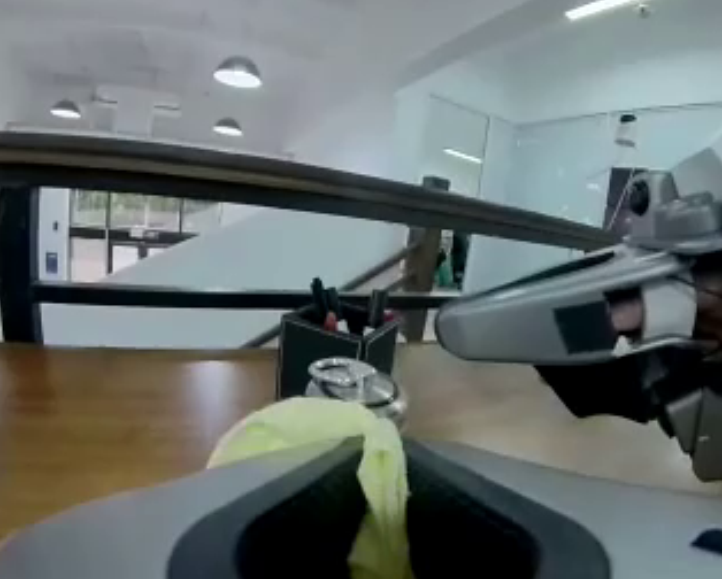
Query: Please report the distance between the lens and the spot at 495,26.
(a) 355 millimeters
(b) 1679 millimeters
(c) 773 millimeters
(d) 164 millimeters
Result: b
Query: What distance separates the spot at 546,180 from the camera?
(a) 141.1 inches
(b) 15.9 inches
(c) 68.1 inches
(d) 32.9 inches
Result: a
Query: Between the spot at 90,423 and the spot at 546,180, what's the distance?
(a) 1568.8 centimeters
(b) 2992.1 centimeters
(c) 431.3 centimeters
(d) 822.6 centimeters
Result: c
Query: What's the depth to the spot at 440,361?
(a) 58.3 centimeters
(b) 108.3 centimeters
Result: a
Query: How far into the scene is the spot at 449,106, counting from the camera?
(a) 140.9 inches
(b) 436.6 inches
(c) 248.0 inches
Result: a
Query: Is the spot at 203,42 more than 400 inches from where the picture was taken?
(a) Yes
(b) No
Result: b
